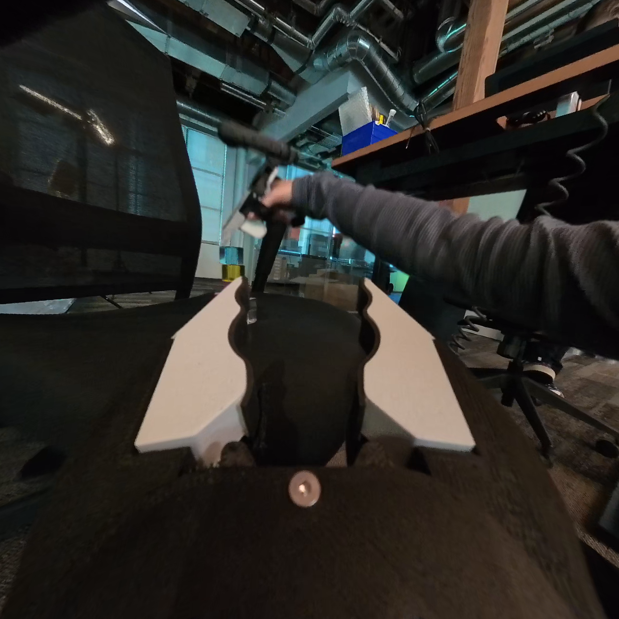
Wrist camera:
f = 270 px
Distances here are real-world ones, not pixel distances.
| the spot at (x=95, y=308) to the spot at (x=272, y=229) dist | 2287 millimetres |
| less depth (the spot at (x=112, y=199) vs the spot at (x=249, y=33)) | The spot at (x=112, y=199) |
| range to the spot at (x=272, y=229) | 625 millimetres |
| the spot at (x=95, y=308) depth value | 2171 millimetres |
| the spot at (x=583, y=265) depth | 240 millimetres |
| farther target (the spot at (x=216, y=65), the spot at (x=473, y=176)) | The spot at (x=216, y=65) |
